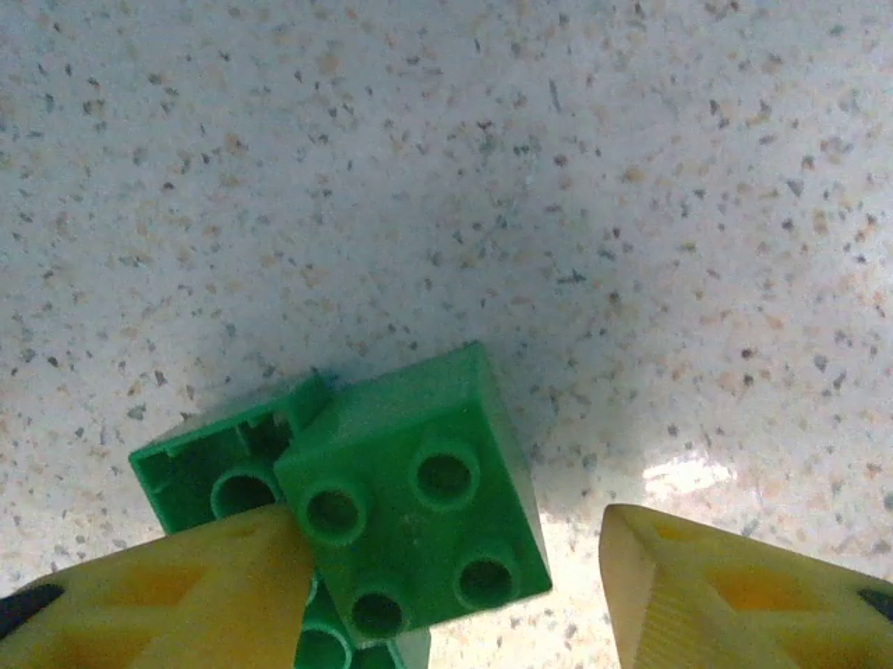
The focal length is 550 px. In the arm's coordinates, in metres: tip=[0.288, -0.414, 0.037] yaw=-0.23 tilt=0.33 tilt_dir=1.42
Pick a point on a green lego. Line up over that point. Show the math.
Green lego: at (419, 502)
Going straight down, the gripper lands at: (453, 532)
Gap right in the image ≈ -0.004 m
Gap up in the image ≈ 0.013 m
Image right, in the arm's axes = (cos(yaw), sin(yaw)) = (cos(-0.23), sin(-0.23)) = (0.974, -0.228)
Image up, in the arm's axes = (-sin(yaw), cos(yaw)) = (0.228, 0.974)
Move = gap right × image right + gap up × image up = -0.004 × (0.974, -0.228) + 0.013 × (0.228, 0.974) = (-0.001, 0.014) m
Goal = tip + move = (0.288, -0.414) + (-0.001, 0.014) = (0.287, -0.400) m
Length of the move = √((-0.001)² + 0.014²) = 0.014 m
Lined up before moving (within 0.02 m)? 0.014 < 0.02, so yes
